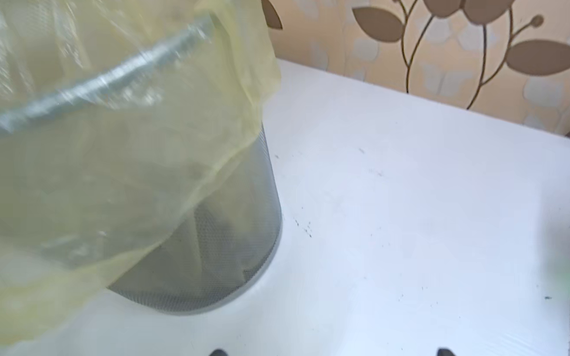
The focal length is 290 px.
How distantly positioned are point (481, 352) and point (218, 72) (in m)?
0.342

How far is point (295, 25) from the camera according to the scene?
692 millimetres

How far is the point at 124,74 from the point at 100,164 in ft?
0.138

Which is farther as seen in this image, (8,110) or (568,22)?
(568,22)

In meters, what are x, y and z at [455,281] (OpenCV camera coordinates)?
(0.204, 0.117, 0.313)

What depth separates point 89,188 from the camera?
0.527ft

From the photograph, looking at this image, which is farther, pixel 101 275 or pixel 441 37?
pixel 441 37

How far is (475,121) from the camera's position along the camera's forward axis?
468 mm

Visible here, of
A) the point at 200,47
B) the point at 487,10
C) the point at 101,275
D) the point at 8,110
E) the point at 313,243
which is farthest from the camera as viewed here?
the point at 487,10

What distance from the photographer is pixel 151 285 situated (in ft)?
0.989

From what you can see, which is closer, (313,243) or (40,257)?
(40,257)

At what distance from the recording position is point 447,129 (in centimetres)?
46.6

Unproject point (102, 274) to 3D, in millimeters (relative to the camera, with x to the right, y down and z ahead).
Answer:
(-107, 55, 192)

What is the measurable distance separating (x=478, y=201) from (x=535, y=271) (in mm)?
108

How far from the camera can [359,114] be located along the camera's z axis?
20.76 inches

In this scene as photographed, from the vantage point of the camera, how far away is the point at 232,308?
0.351 metres

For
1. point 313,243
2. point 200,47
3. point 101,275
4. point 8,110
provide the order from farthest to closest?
point 313,243, point 101,275, point 200,47, point 8,110

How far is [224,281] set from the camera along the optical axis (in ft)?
1.069

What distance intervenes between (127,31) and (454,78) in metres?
0.527

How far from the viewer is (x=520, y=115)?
0.496 meters

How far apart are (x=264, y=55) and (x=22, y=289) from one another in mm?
185

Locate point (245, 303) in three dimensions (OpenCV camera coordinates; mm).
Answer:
(-44, 141, 351)

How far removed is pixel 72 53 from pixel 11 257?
0.763 feet
